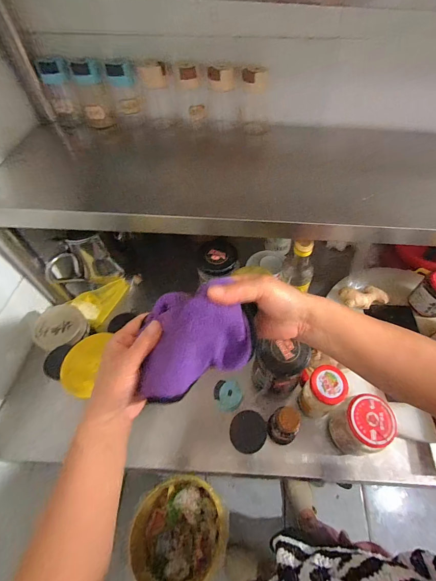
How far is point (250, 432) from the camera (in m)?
0.444
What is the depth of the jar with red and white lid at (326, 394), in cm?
48.8
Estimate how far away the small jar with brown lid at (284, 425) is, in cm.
47.7
